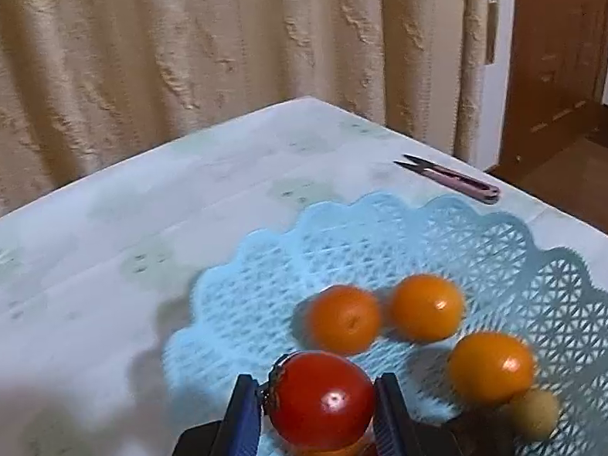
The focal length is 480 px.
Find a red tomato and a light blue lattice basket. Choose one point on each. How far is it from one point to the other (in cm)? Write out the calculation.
Red tomato: pixel (318, 399), depth: about 10.9 cm
Light blue lattice basket: pixel (249, 302), depth: about 25.2 cm
Offset across the image: about 3.8 cm
Depth offset = 25.2 - 10.9 = 14.3 cm
Straight-line distance = sqrt(offset across the image^2 + depth offset^2) = sqrt(3.8^2 + 14.3^2) = 14.8 cm
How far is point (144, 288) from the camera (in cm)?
31.4
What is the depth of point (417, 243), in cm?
28.1
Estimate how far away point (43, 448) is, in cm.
22.1
